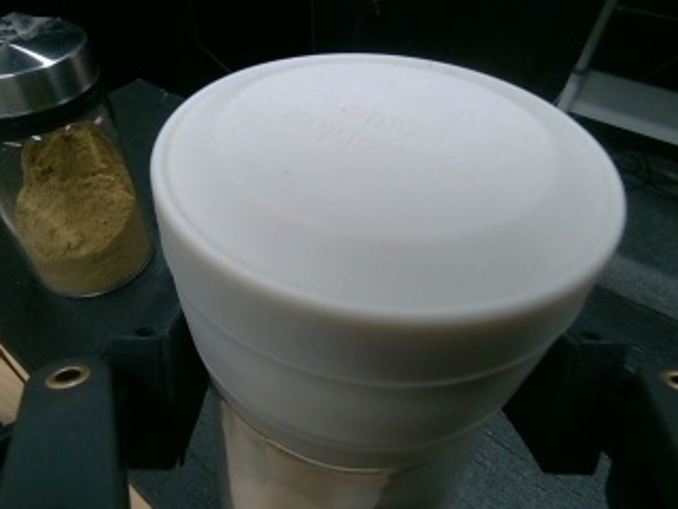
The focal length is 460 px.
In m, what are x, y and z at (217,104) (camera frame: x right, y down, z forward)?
(-0.018, -0.022, 0.068)

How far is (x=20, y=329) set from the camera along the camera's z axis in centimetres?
20.4

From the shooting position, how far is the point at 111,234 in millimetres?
202

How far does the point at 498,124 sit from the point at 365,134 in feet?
0.067

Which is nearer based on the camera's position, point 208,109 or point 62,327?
point 208,109

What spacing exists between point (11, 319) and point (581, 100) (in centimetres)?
188.2

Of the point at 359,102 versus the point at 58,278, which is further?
the point at 58,278

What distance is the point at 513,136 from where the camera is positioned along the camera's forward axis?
0.224 ft

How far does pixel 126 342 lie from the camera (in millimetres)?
67

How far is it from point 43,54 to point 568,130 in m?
0.160

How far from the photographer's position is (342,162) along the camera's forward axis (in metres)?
0.061

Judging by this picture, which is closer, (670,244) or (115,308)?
(115,308)

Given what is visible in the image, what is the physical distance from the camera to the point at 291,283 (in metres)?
0.047

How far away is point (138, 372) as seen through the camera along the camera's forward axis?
6.9 centimetres

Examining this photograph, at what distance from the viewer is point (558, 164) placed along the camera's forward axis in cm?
6.5

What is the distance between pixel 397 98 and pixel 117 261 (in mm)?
185

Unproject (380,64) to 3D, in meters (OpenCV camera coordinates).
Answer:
(0.007, -0.033, 0.080)
